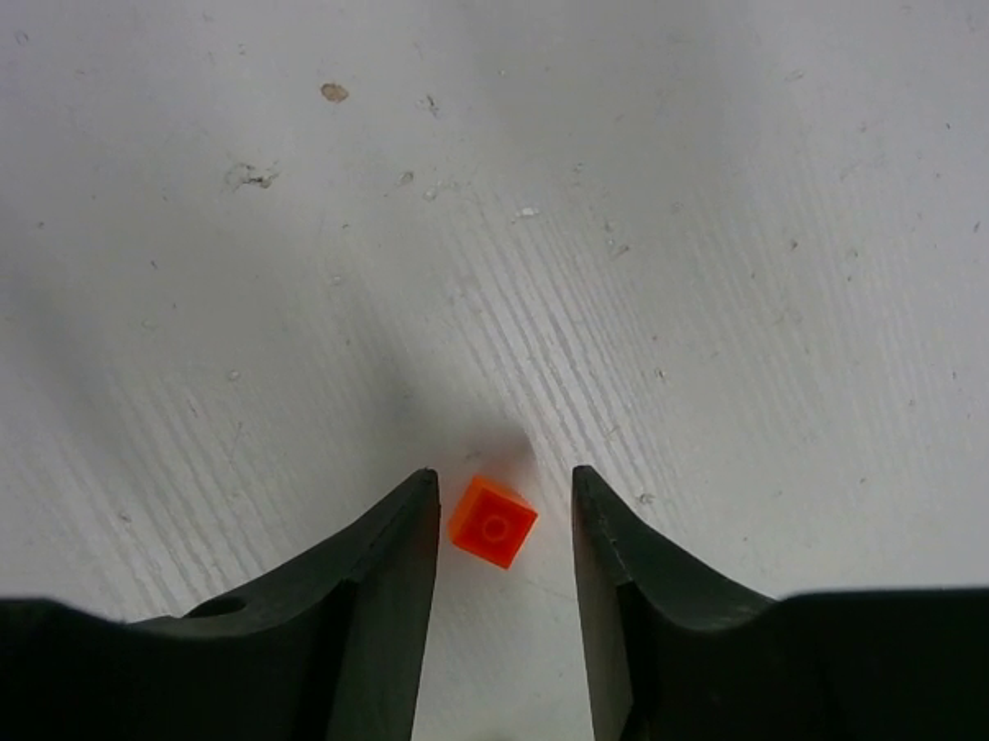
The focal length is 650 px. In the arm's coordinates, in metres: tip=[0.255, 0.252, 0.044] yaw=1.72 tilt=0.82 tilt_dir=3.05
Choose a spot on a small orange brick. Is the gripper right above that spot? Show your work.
Small orange brick: at (489, 523)
Where the gripper would land: (491, 467)
Gap right in the image ≈ -0.004 m
Gap up in the image ≈ -0.008 m
Image right, in the arm's axes = (cos(yaw), sin(yaw)) = (cos(1.72), sin(1.72)) = (-0.149, 0.989)
Image up, in the arm's axes = (-sin(yaw), cos(yaw)) = (-0.989, -0.149)
Move = gap right × image right + gap up × image up = -0.004 × (-0.149, 0.989) + (-0.008) × (-0.989, -0.149) = (0.009, -0.003) m
Goal = tip + move = (0.255, 0.252) + (0.009, -0.003) = (0.264, 0.249) m
Distance to move = √(0.009² + (-0.003)²) = 0.009 m
Lined up (within 0.02 m)? 0.009 < 0.02, so yes
